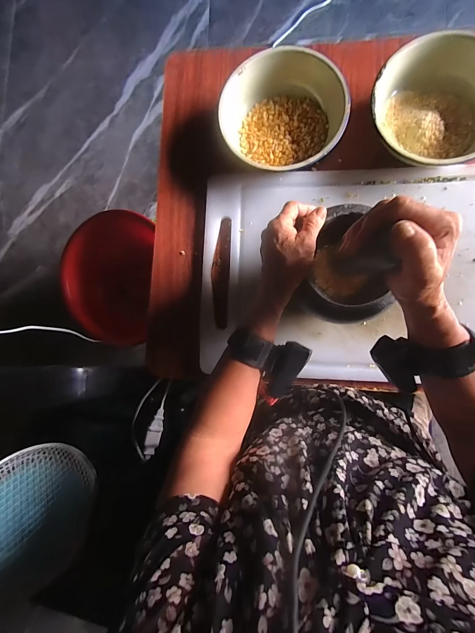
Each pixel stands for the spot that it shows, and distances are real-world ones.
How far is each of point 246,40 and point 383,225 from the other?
3.769ft

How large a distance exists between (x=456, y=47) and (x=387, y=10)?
2.626 feet

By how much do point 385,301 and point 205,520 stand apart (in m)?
0.29

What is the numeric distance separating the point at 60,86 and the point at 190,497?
1.29 m

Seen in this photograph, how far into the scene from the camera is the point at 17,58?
97.2 cm

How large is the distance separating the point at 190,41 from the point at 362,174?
3.124 feet

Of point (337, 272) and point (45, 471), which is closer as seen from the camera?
point (337, 272)

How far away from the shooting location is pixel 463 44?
0.40 metres

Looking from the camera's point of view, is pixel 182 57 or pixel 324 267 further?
pixel 182 57

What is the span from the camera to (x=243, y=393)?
331 millimetres

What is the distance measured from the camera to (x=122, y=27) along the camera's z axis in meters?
0.99

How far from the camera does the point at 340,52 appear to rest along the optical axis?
1.555 feet

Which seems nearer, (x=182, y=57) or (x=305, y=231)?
(x=305, y=231)

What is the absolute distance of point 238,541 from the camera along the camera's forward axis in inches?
8.78

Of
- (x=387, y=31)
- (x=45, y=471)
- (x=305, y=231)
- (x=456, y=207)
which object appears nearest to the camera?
(x=305, y=231)

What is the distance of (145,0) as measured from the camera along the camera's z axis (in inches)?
39.48

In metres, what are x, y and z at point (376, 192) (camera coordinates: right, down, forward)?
(0.218, -0.195, 0.447)

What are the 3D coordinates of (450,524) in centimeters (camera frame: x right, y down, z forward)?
(16.5, 16.0, 22.0)

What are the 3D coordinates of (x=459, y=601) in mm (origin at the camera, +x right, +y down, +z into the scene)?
(128, 164, 164)

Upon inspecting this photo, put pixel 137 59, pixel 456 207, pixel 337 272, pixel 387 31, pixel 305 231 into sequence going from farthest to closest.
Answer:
pixel 137 59, pixel 387 31, pixel 456 207, pixel 337 272, pixel 305 231

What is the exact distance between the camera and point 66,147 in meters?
0.96

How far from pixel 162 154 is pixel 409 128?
39.8 centimetres

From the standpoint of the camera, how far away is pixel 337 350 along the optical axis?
44.6cm
